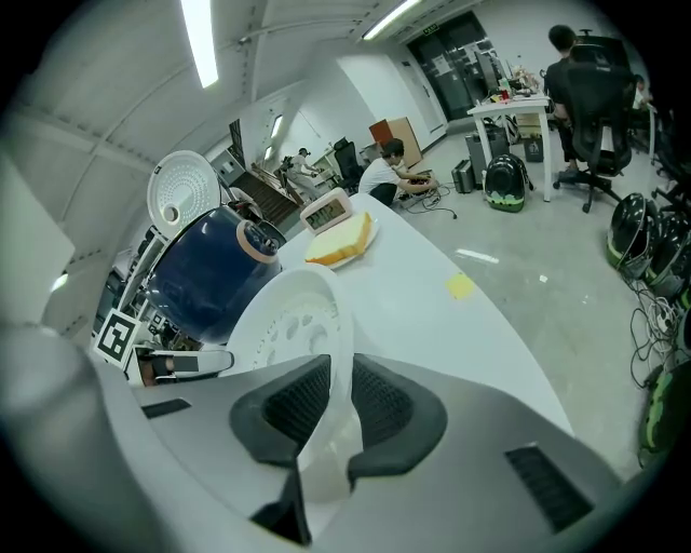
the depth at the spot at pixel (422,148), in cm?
Approximately 270.0 cm.
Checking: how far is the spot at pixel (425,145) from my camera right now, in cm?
Roughly 271.2 cm from the viewpoint.
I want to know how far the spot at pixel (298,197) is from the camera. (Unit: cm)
About 428.9 cm.
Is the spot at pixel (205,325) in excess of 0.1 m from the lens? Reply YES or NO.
YES.
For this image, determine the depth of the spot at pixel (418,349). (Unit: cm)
12.2 cm or so.
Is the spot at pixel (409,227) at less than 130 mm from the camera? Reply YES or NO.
NO.
